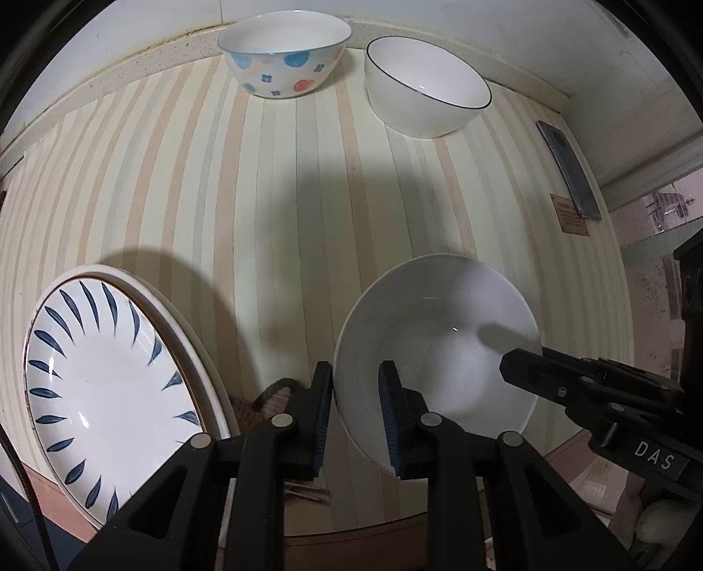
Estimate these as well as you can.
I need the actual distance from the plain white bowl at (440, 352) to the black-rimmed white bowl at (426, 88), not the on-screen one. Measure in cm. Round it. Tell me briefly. ~26cm
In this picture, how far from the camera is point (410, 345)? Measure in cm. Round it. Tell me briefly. It's roughly 16cm from the lens.
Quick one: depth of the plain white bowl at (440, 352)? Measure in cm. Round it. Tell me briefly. Around 16cm.
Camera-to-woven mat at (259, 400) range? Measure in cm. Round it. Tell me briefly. I'd estimate 15cm.
